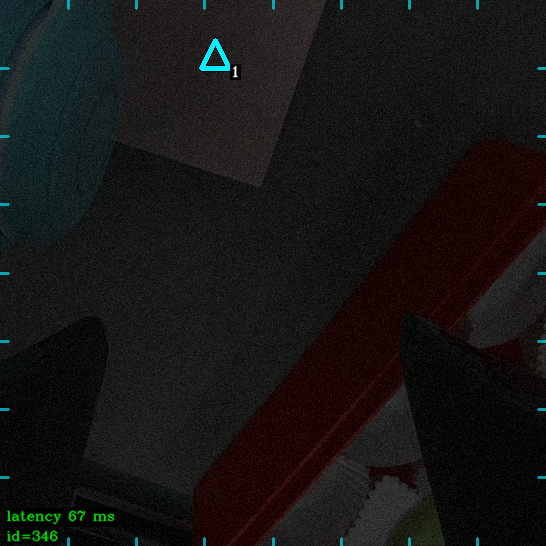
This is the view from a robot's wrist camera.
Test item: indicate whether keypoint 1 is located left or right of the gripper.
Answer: From what I can see, left.
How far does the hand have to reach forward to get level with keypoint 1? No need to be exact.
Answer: About 9 cm, forward only.
